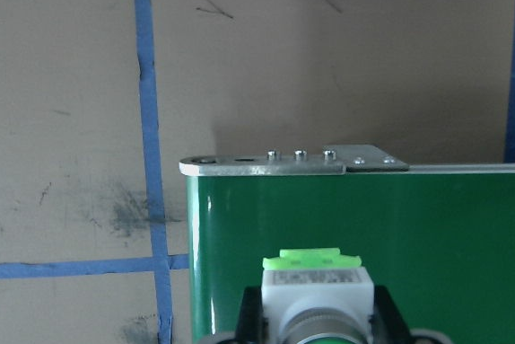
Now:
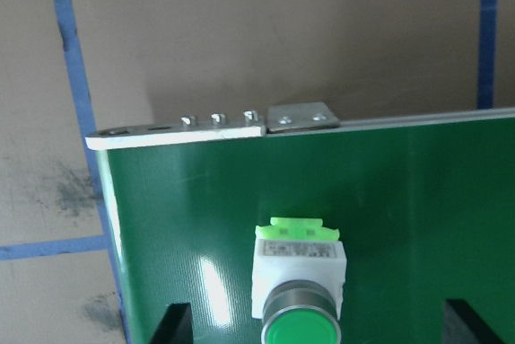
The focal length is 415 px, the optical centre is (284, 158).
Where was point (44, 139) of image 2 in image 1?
[107, 161]
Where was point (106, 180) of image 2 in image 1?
[192, 205]
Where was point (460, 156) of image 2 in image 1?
[506, 202]
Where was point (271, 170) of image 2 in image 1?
[344, 204]
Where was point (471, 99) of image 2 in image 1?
[499, 152]
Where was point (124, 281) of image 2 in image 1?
[195, 298]
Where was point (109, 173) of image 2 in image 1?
[197, 198]
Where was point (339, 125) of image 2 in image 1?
[409, 168]
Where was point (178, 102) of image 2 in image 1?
[240, 136]
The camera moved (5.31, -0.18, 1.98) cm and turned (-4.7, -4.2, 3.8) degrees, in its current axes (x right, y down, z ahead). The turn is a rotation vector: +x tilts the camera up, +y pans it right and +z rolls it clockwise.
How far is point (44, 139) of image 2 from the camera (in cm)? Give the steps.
In image 1: (107, 161)
Lens distortion: small
Corrected for the turn = (107, 161) rotated by (4.7, 4.2, -3.8) degrees = (141, 138)
Parallax in x = 141 − 44 = 97 px
Pixels from centre = 141 − 284 = -143 px
Depth = (focal length × move right − pixels from centre × move ahead) ÷ parallax = (415 × 5.31 − (-143) × 1.98) ÷ 97 = (2203.65 − (-283.14)) ÷ 97 = 2486.79 ÷ 97 = 25.6 cm
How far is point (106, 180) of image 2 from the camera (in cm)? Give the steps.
In image 1: (192, 205)
Lens distortion: small
Corrected for the turn = (192, 205) rotated by (4.7, 4.2, -3.8) degrees = (226, 175)
Parallax in x = 226 − 106 = 120 px
Pixels from centre = 226 − 284 = -58 px
Depth = (focal length × move right − pixels from centre × move ahead) ÷ parallax = (415 × 5.31 − (-58) × 1.98) ÷ 120 = (2203.65 − (-114.84)) ÷ 120 = 2318.49 ÷ 120 = 19.3 cm
